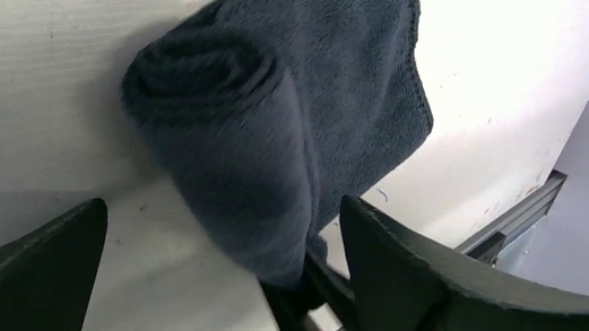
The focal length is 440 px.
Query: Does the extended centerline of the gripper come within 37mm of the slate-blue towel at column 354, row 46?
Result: nope
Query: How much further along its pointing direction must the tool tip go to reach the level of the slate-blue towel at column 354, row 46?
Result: approx. 67mm
